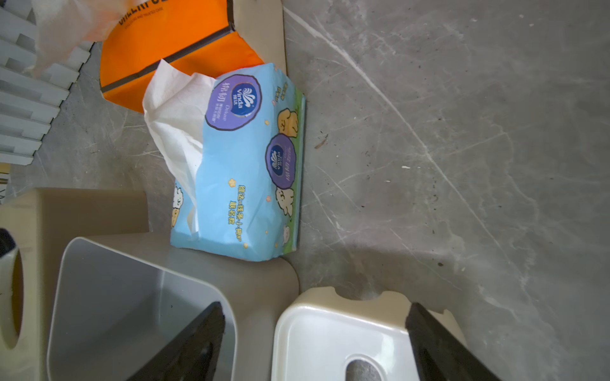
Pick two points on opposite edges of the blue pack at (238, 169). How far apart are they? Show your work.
Actual size: about 13.4 cm
Edge pixels: (232, 256), (247, 68)
Size in the image = sqrt((247 - 232)^2 + (256 - 68)^2) = 189 px
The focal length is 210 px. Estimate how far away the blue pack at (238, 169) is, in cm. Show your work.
Depth = focal length * actual size / size in the image = 210 * 13.4 / 189 = 14.9 cm
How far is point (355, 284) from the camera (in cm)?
18.3
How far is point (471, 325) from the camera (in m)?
0.152
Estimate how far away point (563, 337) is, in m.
0.135
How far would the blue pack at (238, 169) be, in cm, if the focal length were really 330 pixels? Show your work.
Depth = focal length * actual size / size in the image = 330 * 13.4 / 189 = 23.4 cm
